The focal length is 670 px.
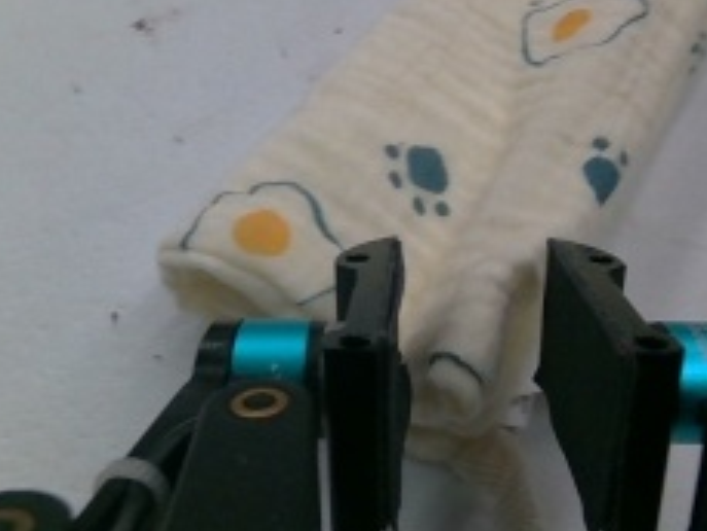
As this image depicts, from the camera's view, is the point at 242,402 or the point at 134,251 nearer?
the point at 242,402

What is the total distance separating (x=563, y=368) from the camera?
89 mm

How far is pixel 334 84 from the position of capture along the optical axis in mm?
154

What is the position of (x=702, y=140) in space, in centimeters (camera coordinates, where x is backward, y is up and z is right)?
(-16.4, 3.2, 8.9)

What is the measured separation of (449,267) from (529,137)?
0.041m

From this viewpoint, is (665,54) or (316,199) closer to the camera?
(316,199)

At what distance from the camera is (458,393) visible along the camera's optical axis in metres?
0.098

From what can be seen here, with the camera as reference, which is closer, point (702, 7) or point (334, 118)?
point (334, 118)

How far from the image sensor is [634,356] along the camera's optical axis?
70 mm

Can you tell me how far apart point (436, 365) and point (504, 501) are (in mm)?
34

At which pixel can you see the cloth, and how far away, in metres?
(495, 128), 0.152 metres

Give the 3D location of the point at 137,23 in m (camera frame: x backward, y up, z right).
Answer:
(-0.186, 0.065, -0.058)

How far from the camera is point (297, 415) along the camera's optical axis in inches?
2.70

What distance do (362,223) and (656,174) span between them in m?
0.079

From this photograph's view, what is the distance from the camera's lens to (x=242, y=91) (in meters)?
0.172

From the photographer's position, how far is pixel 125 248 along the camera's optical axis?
0.479ft

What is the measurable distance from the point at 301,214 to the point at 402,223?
20mm

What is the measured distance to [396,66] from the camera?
16.1cm
